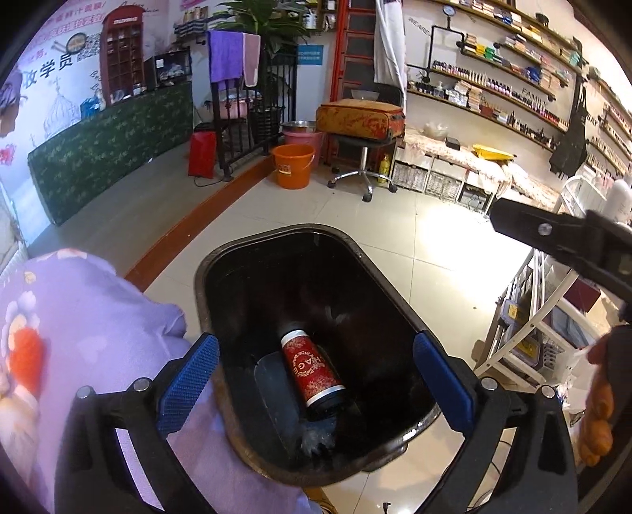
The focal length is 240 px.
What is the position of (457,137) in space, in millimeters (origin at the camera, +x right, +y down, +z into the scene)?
(1124, -1021, 1507)

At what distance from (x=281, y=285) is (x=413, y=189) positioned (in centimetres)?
165.3

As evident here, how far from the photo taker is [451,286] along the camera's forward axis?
1047 mm

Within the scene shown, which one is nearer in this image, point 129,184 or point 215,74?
point 215,74

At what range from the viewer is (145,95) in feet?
4.774

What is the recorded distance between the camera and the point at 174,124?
1946mm

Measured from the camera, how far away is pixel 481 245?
4.217ft

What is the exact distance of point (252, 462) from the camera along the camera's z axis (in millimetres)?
129

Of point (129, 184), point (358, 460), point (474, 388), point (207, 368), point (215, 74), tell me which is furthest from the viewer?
point (129, 184)

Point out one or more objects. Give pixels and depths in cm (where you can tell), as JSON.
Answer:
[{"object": "dark brown trash bin", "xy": [252, 245], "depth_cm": 32.1}, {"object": "crumpled clear plastic bag", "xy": [316, 437]}, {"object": "purple flowered cloth", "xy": [79, 316]}, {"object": "red can", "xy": [311, 369], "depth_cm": 40.5}]

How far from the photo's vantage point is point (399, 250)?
1215mm

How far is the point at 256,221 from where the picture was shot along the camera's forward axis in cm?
134.8

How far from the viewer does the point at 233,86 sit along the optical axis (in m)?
1.103

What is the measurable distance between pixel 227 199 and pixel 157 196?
1.681ft

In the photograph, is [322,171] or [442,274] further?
[322,171]

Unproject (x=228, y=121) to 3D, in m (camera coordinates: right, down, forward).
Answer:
(-0.544, -0.874, 1.222)

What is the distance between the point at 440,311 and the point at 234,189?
1376 mm

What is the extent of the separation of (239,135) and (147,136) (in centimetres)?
129.1
